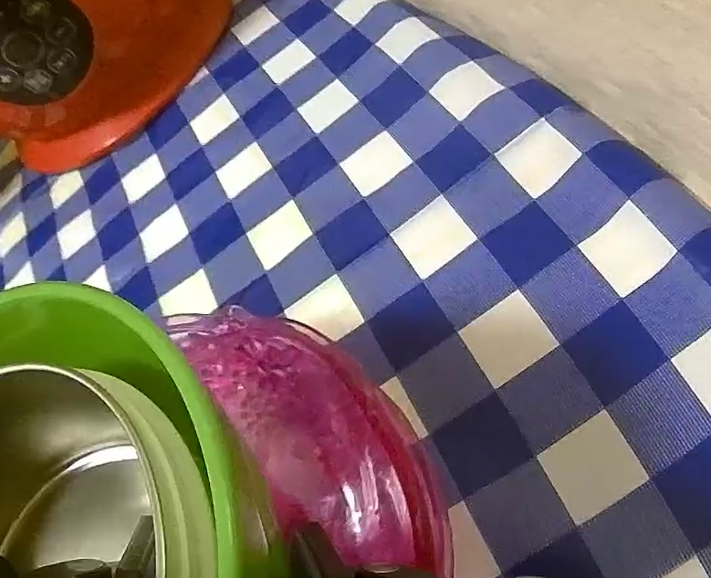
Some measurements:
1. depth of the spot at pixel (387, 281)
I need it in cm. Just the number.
27.7
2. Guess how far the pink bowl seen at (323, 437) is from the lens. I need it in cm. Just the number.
19.1
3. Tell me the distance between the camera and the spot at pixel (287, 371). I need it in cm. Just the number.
20.2
